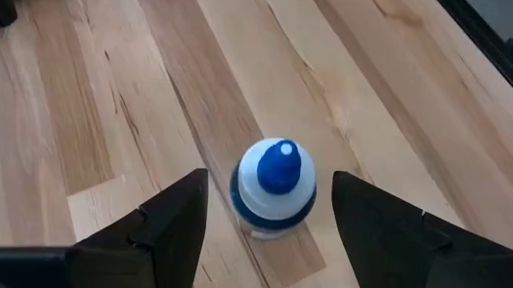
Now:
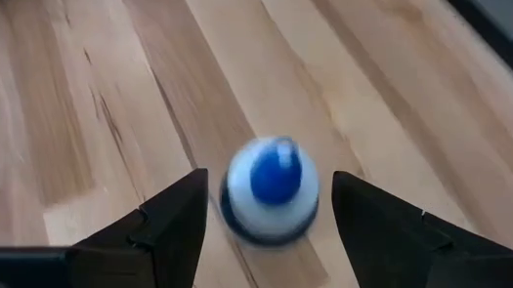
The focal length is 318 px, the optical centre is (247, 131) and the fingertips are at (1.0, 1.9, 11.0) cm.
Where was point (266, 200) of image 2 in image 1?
[270, 193]
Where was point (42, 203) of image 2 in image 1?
[67, 190]
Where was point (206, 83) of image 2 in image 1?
[217, 83]
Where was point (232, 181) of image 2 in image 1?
[241, 174]
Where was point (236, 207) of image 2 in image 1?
[245, 197]
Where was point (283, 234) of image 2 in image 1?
[285, 221]
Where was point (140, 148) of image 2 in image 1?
[155, 142]
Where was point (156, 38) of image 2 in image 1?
[171, 39]
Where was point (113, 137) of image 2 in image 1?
[131, 131]
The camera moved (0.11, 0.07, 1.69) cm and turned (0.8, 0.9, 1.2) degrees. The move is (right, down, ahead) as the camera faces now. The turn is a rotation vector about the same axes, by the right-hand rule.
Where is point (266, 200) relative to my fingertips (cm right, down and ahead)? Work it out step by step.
In image 1: (270, 193)
Lens distortion: small
Corrected for the turn = (270, 193) rotated by (-0.8, -0.9, -1.2) degrees = (266, 197)
Disparity in y = 197 - 200 = -3 px, too small to triangulate
Depth by eye: about 8.4 cm
Right of the camera = (x - centre x) * depth / focal length = (266 - 247) * 8.4 / 318 = 0.5 cm
Down from the camera = (y - centre y) * depth / focal length = (200 - 131) * 8.4 / 318 = 1.8 cm
Offset = (right, down, depth) - fingertips = (0.5, 1.8, 8.4) - (1.0, 1.9, 11.0) = (-0.5, -0.1, -2.6) cm
Between the fingers? yes
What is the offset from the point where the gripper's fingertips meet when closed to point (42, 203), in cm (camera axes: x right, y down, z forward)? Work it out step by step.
In image 1: (67, 190)
Lens distortion: small
Corrected for the turn = (67, 190) rotated by (-0.8, -0.9, -1.2) degrees = (61, 199)
Disparity in x = 61 - 42 = 19 px
Pixels from centre = 61 - 247 = -186 px
Depth = (focal length * move right - pixels from centre * move ahead) / disparity = (318 * 0.11 - (-186) * 1.69) / 19 = (34.98 - (-314.34)) / 19 = 349.32 / 19 = 18.4 cm
Right of the camera: about -12.1 cm
Down from the camera: about 4.2 cm
Offset = (right, down, depth) - fingertips = (-12.1, 4.2, 18.4) - (1.0, 1.9, 11.0) = (-13.1, 2.3, 7.4) cm
Between the fingers? no
